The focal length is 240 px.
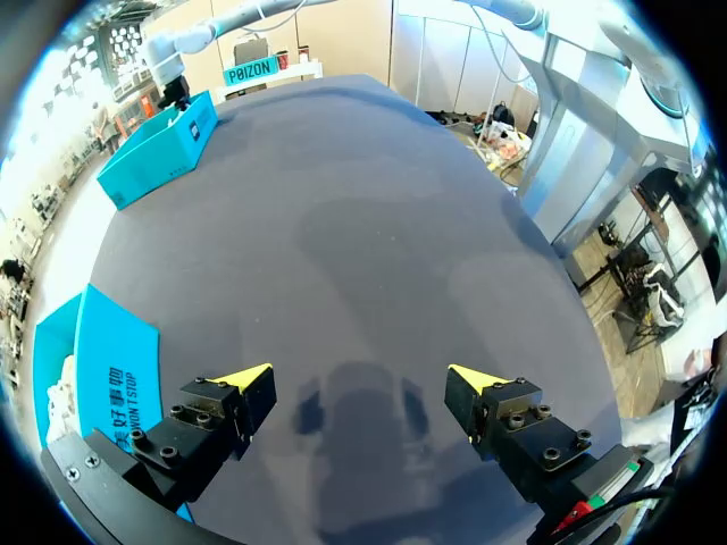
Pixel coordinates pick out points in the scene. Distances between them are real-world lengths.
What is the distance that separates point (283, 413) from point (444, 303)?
22.1 centimetres

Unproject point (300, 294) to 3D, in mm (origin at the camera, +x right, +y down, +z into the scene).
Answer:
(-74, 20, 281)

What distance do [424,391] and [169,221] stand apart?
1.689ft

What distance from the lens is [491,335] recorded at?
254 millimetres

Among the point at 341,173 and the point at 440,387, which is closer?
the point at 440,387

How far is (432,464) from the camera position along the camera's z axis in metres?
0.184

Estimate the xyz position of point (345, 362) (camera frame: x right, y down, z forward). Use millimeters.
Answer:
(-17, 89, 242)

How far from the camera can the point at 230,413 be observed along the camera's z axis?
0.205ft

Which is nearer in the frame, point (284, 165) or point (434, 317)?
point (434, 317)

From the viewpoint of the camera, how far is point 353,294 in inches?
11.07

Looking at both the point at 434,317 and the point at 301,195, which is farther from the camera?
the point at 301,195

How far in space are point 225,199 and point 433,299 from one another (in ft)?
1.270

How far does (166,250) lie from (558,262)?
2.227ft

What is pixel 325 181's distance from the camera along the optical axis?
38.6 cm

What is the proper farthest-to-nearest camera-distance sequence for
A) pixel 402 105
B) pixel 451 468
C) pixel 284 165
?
1. pixel 402 105
2. pixel 284 165
3. pixel 451 468

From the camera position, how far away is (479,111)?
80.64 inches

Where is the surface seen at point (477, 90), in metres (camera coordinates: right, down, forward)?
(1.261, -2.046, 1.792)

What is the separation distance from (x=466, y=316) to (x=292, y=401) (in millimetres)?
219

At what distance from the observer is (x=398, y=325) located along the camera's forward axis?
262 mm

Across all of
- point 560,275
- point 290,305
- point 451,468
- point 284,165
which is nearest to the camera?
point 451,468

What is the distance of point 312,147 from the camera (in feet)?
1.479

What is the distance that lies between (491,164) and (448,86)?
38.92 inches

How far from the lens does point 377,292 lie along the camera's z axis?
283 millimetres
